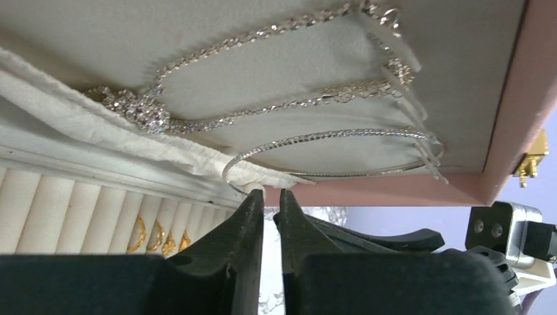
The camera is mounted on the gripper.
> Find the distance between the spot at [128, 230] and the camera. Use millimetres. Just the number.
194
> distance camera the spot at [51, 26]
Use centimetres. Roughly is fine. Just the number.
9
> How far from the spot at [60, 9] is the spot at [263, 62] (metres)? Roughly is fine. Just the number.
0.05
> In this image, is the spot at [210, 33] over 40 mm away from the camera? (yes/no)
Yes.
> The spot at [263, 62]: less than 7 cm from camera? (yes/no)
No.
